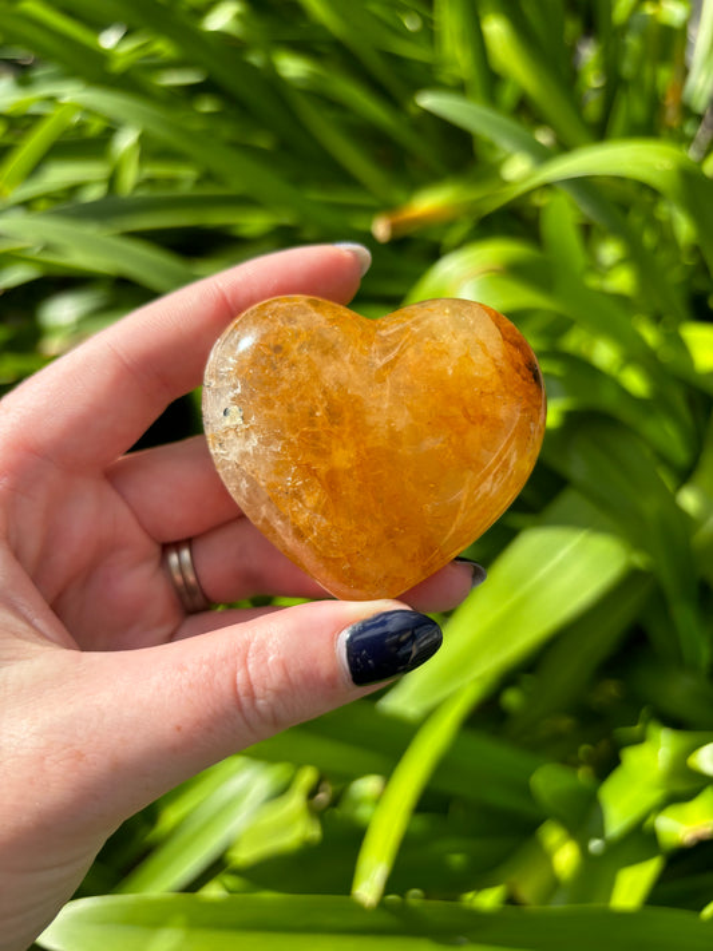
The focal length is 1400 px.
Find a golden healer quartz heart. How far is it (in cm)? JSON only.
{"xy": [372, 434], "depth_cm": 24.5}
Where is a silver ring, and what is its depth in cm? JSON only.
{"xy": [185, 577], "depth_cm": 29.5}
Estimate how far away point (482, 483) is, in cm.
24.8
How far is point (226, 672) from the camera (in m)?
0.227
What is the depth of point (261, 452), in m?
0.247
